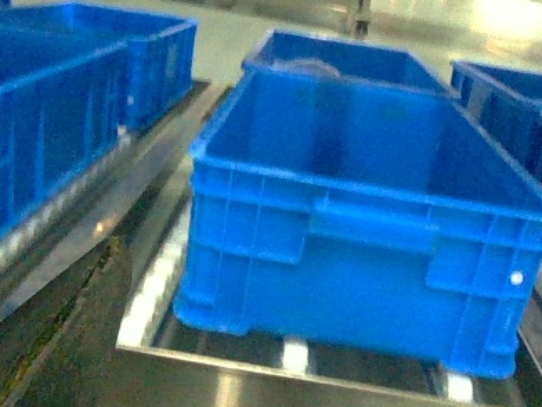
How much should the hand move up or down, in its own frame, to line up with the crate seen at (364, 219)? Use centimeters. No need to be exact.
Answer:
Down by 20 centimeters
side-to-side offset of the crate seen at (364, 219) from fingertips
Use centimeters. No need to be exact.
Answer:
Right by 5 centimeters
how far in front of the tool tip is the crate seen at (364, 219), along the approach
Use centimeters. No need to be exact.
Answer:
About 26 centimeters
